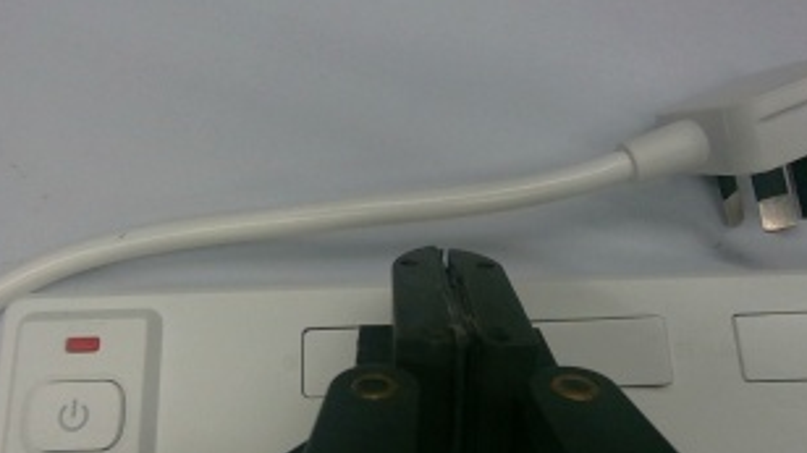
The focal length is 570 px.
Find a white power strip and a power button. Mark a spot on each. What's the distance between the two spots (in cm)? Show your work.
White power strip: at (779, 367), depth ≈ 11.3 cm
Power button: at (74, 412), depth ≈ 10.9 cm
Difference in the image plane ≈ 13.9 cm
Depth difference = 11.3 − 10.9 = 0.4 cm
Straight-line distance = √(difference in the image plane² + depth difference²) = √(13.9² + 0.4²) = 13.9 cm
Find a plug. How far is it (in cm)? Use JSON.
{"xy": [803, 106], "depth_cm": 11.6}
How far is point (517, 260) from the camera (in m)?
0.145
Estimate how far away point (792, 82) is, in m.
0.116
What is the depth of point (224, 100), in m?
0.155
